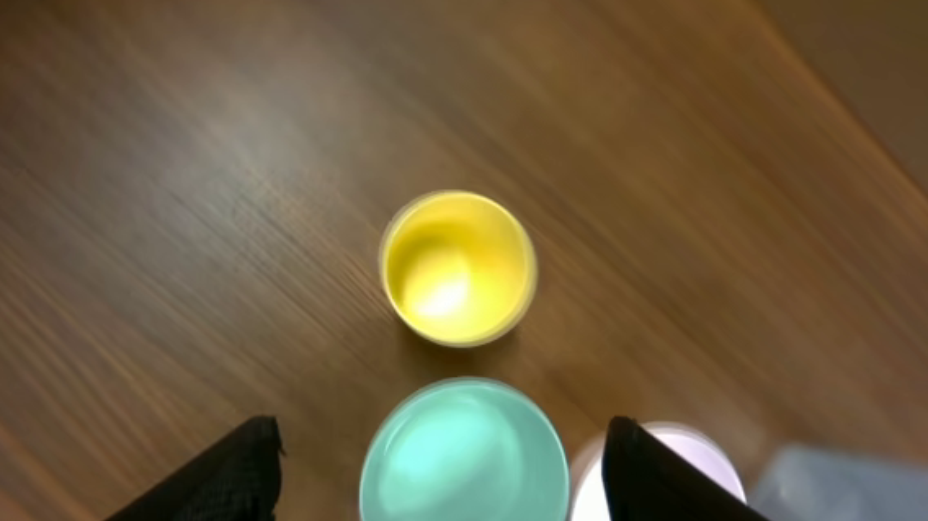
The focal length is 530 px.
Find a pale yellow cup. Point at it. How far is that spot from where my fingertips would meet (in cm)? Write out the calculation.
Where the fingertips would meet: pixel (440, 442), depth ≈ 9.5 cm
Pale yellow cup: pixel (456, 253), depth ≈ 33.9 cm
Ahead = object depth - fingertip depth = 33.9 - 9.5 = 24.4 cm
Right of the fingertips ≈ 0.8 cm
Down from the fingertips ≈ -3.4 cm
Straight-line distance = √(ahead² + right² + down²) = √(24.4² + 0.8² + (-3.4)²) = 24.6 cm
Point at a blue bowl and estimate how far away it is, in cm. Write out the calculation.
Location: (464, 476)
Edges: (365, 463), (566, 463)
Apparent size = 566 - 365 = 201 px
Actual size ≈ 11.6 cm
Depth = focal length × actual size / apparent size = 530 × 11.6 / 201 = 30.6 cm
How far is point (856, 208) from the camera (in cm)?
41.6
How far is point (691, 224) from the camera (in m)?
0.386
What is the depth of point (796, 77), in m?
0.416
